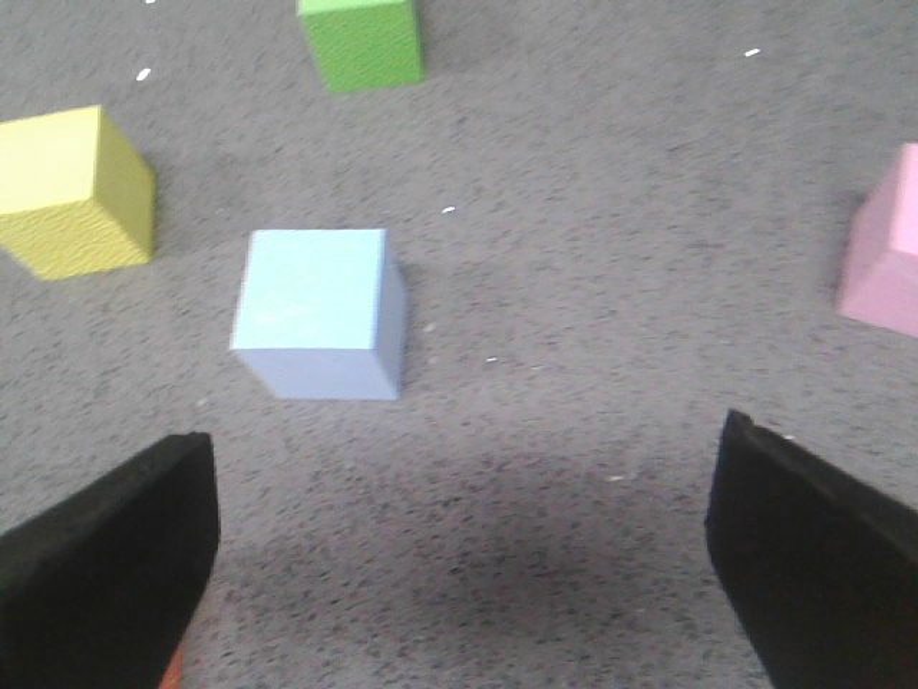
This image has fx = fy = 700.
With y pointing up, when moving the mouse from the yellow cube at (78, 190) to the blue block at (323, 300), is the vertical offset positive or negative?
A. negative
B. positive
A. negative
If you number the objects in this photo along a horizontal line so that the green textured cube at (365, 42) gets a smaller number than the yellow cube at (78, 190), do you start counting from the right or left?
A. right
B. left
A. right
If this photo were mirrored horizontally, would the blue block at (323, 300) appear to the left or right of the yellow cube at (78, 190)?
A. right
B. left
B. left
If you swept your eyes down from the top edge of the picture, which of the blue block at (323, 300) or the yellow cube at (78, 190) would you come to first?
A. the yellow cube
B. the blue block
A. the yellow cube
